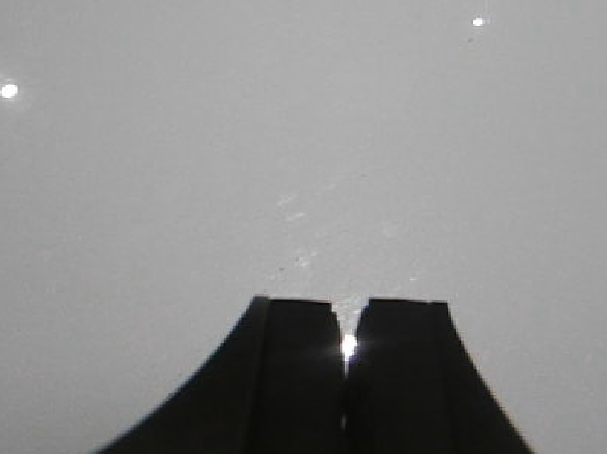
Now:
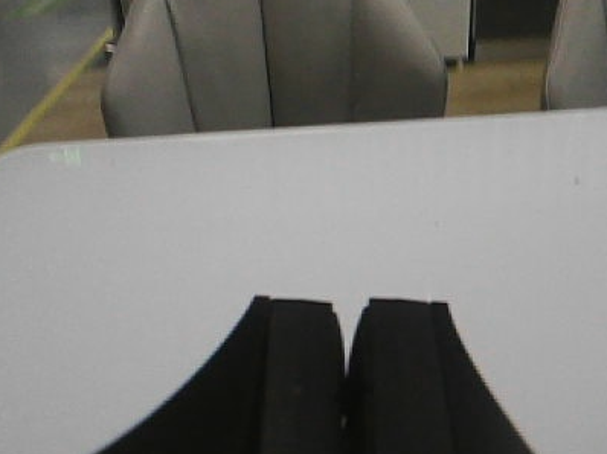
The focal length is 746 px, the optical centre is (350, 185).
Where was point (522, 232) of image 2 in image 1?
[571, 50]
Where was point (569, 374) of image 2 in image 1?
[605, 243]
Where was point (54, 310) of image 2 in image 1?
[65, 162]
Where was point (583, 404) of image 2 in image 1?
out of view
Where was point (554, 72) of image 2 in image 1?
out of view
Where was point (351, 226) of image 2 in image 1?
[376, 45]
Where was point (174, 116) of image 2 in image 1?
out of view
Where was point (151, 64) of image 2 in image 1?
out of view
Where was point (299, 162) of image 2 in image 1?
out of view
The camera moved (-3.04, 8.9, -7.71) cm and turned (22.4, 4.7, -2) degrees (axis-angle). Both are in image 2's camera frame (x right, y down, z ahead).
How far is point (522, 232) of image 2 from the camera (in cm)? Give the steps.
Match in image 1: (571, 50)
Lens distortion: small
Without the rotation = (571, 50) rotated by (-22.4, -4.7, 2) degrees = (506, 352)
Shift in y = 352 - 232 = 120 px
Pixels from centre = 352 - 185 = 167 px
Depth = (focal length * move down - pixels from centre * move ahead) / shift = (746 * 8.9 - 167 * (-7.71)) / 120 = (6639.4 - (-1287.57)) / 120 = 7926.97 / 120 = 66.1 cm
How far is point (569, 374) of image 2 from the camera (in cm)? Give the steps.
Match in image 1: (605, 243)
Lens distortion: small
Without the rotation = (605, 243) rotated by (-22.4, -4.7, 2) degrees = (556, 566)
Shift in y = 566 - 374 = 192 px
Pixels from centre = 566 - 185 = 381 px
Depth = (focal length * move down - pixels from centre * move ahead) / shift = (746 * 8.9 - 381 * (-7.71)) / 192 = (6639.4 - (-2937.51)) / 192 = 9576.91 / 192 = 49.9 cm
